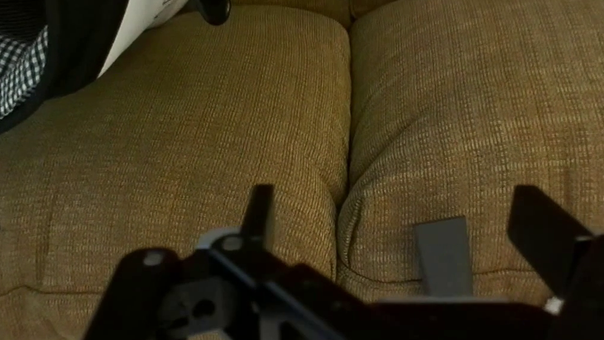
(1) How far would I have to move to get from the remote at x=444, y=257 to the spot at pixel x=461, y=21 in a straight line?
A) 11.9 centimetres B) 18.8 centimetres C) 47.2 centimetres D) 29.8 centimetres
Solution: D
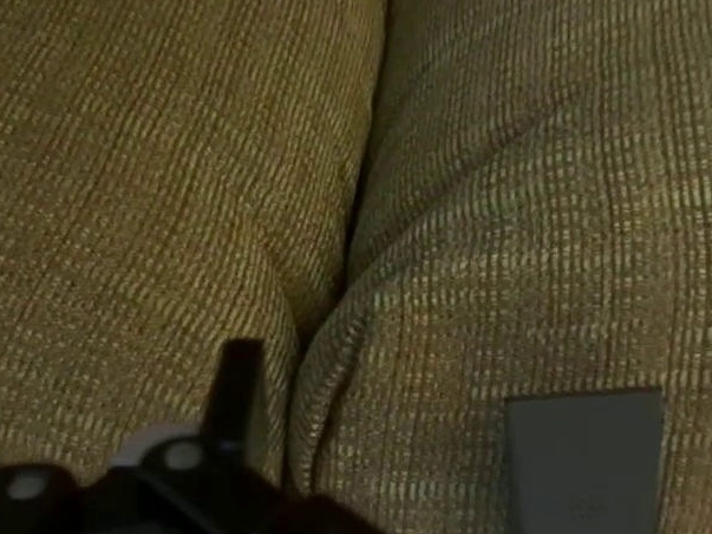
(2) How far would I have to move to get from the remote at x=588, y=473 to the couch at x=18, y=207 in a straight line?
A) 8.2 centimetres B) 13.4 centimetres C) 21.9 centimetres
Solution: C
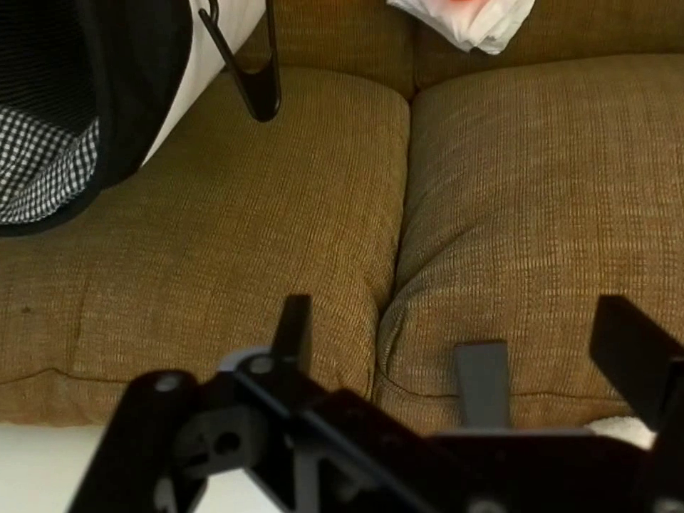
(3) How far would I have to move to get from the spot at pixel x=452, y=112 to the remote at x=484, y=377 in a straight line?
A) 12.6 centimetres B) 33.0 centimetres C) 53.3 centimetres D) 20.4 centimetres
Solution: B
